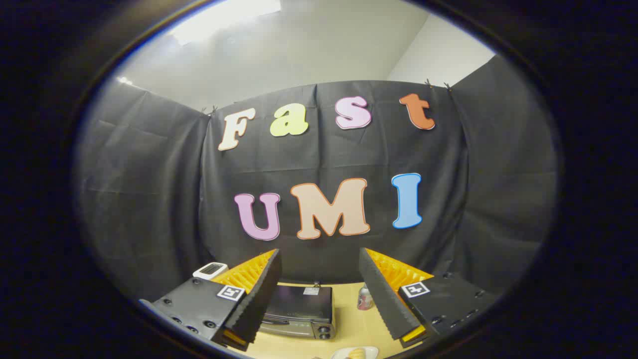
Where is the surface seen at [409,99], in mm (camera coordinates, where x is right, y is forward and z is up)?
(497, 715, 569)

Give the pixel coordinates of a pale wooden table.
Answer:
(349, 324)

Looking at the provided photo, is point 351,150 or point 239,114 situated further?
point 239,114

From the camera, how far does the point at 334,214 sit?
724 mm

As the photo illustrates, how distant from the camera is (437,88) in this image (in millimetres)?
680

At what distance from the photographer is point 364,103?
75.6 centimetres

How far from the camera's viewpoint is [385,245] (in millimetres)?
702

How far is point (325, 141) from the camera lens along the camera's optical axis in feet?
2.50

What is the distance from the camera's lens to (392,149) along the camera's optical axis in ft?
2.33

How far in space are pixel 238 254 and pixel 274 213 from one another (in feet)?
1.38

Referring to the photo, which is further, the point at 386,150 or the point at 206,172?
the point at 206,172

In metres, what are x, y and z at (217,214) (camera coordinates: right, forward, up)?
(-0.652, 0.841, -0.197)

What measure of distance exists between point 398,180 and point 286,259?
0.71 meters

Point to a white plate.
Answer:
[344,354]

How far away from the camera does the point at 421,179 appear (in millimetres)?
681

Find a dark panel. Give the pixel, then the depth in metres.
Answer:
(210, 269), 0.573 metres

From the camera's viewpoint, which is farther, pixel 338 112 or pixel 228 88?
pixel 228 88

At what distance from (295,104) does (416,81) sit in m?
1.19

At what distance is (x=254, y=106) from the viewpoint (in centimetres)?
87.6

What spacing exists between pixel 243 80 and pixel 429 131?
205.7 centimetres

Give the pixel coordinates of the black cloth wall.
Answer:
(149, 199)
